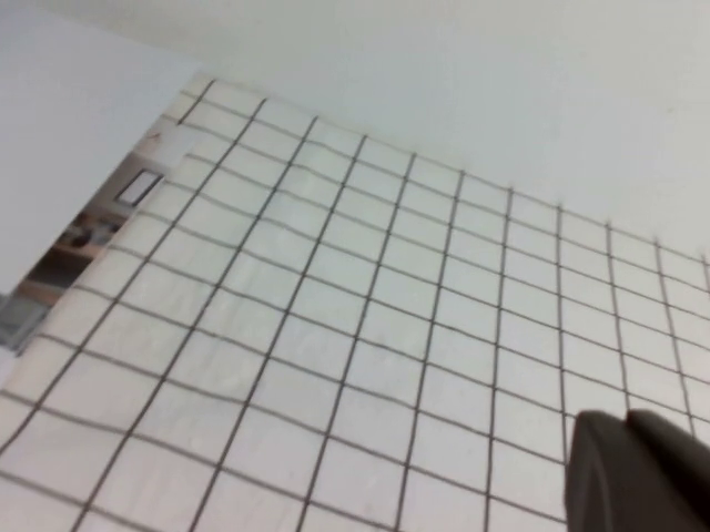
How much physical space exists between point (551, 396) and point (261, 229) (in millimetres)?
223

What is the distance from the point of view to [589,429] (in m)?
0.108

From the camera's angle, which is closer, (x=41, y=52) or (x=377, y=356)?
(x=377, y=356)

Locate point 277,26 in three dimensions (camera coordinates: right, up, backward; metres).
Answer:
(-0.060, 0.206, -0.546)

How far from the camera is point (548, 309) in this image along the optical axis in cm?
49.8

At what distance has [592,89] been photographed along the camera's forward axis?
533 millimetres

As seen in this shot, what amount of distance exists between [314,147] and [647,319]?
29.6 cm

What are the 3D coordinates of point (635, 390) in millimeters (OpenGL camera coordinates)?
(193, -75, -464)

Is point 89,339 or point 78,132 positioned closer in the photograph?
point 89,339

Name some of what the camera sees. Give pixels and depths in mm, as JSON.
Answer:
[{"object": "book", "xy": [68, 143], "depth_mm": 431}]

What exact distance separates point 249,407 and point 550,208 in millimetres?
355

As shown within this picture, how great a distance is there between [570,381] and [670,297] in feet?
0.541

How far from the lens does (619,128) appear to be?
1.804 feet

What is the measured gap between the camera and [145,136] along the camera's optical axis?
0.489m

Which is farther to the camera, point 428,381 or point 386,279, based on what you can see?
point 386,279

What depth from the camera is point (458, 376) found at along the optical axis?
0.424 m

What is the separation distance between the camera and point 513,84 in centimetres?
54.1

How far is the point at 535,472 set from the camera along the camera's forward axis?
1.273ft
